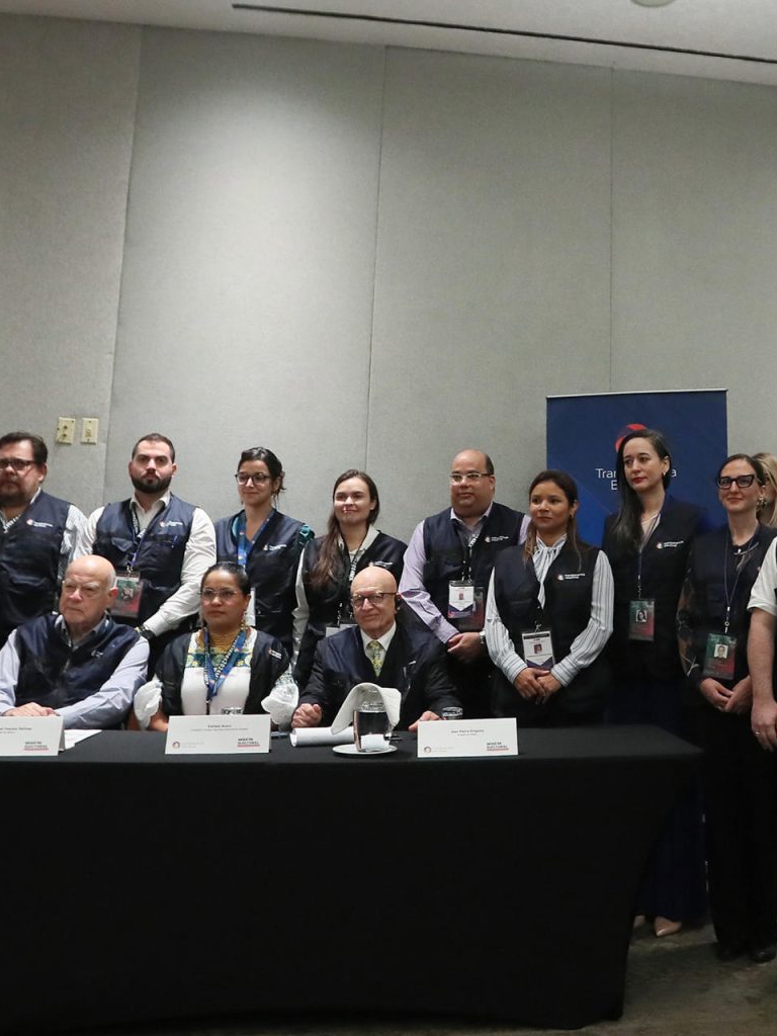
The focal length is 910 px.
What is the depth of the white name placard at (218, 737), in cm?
211.1
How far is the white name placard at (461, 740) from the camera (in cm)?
212.5
